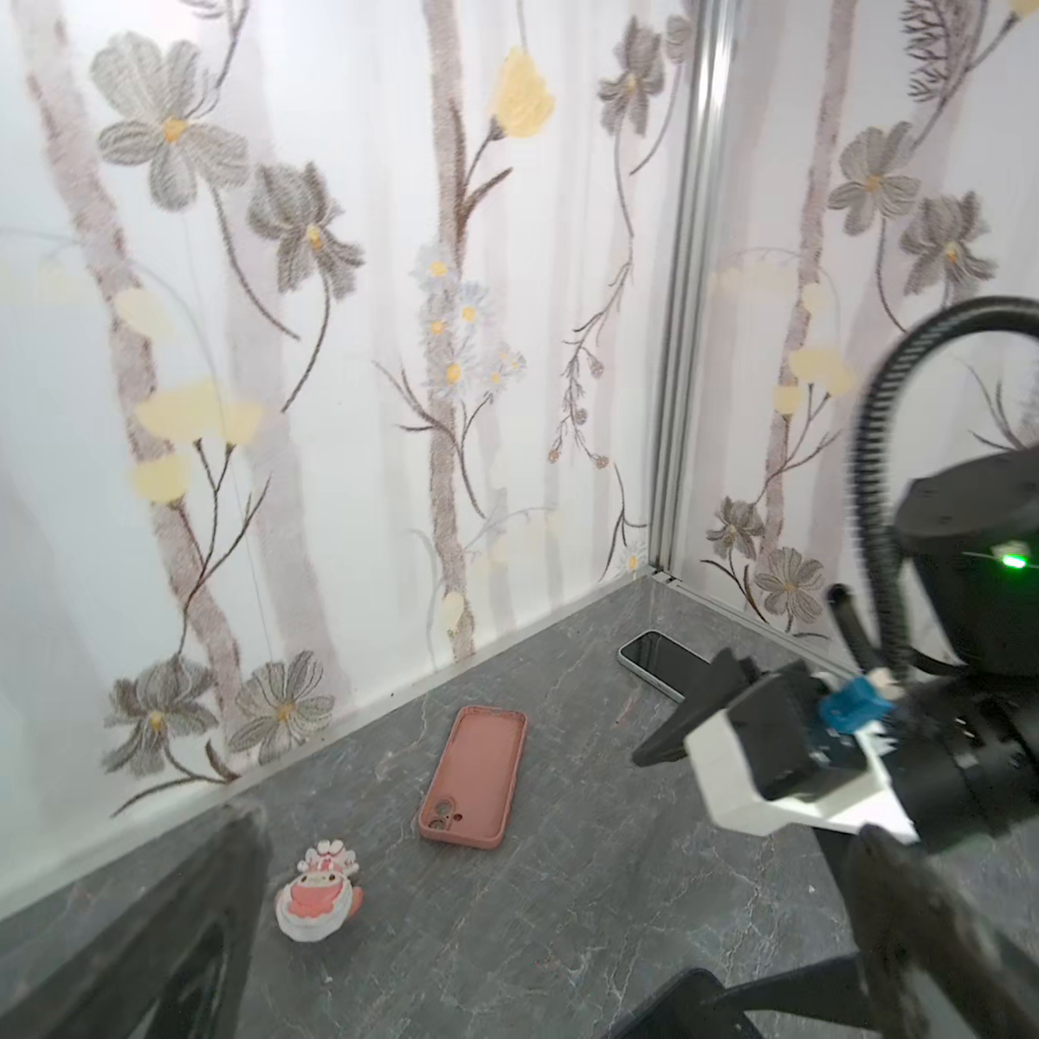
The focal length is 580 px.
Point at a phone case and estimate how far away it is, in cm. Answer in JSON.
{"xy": [470, 795], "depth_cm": 53.1}
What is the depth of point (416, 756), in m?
0.570
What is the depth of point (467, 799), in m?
0.526
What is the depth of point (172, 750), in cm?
52.4
